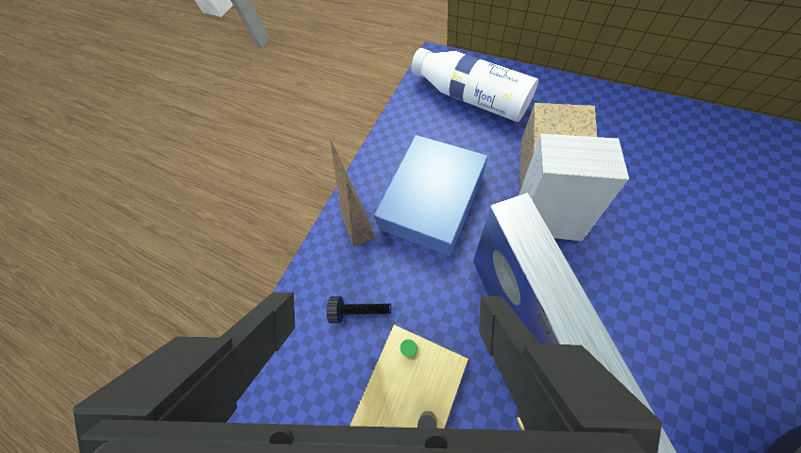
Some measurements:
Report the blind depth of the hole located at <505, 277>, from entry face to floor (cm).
0.8

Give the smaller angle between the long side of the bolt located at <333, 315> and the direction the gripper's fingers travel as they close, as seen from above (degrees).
1

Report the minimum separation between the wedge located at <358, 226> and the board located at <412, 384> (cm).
9.0

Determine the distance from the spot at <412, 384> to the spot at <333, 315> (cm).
8.7

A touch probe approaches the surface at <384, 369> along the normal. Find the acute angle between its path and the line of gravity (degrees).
0

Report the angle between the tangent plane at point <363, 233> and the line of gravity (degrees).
0

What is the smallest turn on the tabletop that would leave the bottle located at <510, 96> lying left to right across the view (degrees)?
33

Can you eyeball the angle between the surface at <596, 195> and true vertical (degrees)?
10

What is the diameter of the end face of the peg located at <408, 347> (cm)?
1.3

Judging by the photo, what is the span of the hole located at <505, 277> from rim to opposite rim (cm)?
4.0

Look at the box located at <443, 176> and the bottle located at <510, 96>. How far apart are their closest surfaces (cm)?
6.8

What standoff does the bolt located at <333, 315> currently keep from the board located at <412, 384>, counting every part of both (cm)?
1.0

